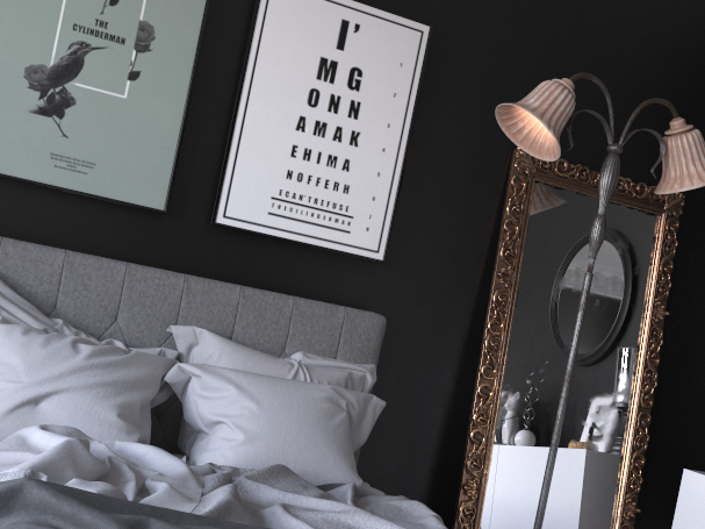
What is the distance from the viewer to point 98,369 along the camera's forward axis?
3541 millimetres

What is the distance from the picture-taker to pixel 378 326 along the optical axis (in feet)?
14.6

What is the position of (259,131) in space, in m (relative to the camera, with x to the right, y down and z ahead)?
(-0.38, -0.55, 4.34)

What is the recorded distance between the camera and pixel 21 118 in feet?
13.2

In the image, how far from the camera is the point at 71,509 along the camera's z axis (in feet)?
6.95

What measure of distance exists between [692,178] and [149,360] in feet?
7.62

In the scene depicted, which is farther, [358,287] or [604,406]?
[604,406]

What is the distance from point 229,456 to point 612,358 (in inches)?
85.9

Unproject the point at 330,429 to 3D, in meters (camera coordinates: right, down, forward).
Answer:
(-0.08, 0.61, 3.76)

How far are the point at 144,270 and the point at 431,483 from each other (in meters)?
1.66

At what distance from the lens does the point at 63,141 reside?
407 cm

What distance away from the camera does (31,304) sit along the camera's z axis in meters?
3.92

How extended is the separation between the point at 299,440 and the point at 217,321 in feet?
2.42

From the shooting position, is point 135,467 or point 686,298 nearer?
point 135,467

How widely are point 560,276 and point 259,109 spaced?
1613mm

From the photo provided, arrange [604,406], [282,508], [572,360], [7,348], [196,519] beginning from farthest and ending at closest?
[604,406] → [572,360] → [7,348] → [282,508] → [196,519]

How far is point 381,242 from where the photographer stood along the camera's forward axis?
4.54 metres

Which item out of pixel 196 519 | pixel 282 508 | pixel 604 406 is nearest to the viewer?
pixel 196 519

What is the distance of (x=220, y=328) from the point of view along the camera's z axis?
4.18m

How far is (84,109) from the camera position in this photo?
161 inches

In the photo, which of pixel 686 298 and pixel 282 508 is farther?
pixel 686 298

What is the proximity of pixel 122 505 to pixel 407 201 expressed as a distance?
2.63 m

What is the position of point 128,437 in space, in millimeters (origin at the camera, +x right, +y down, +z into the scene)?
(-743, 575, 3440)
